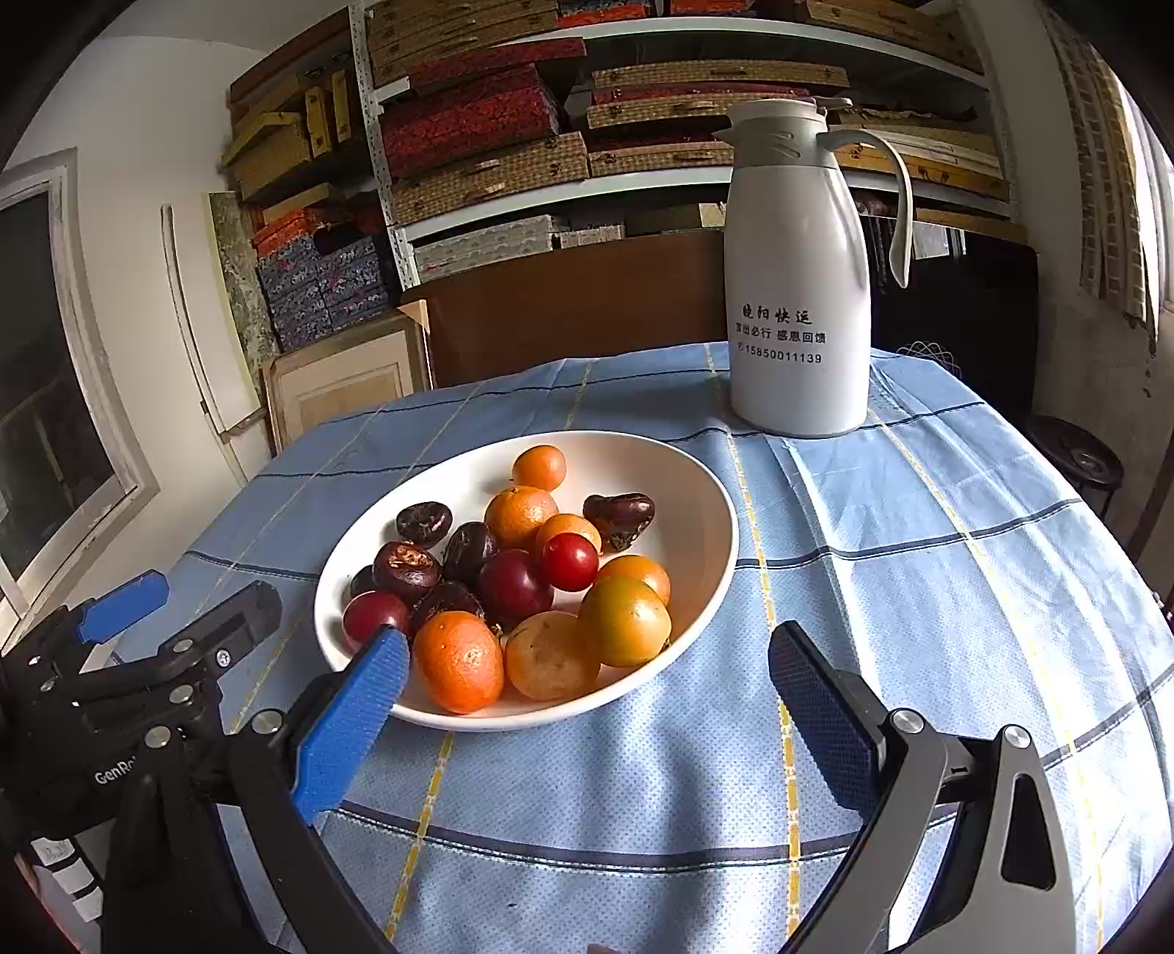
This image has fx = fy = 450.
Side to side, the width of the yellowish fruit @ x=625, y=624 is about 4 cm.
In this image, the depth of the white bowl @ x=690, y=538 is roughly 26 cm.
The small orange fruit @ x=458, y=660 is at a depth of 17 cm.
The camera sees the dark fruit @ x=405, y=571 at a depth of 23 cm.
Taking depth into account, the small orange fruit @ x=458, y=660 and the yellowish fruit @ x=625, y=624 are 7 cm apart.
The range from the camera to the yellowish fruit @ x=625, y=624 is 17 cm.
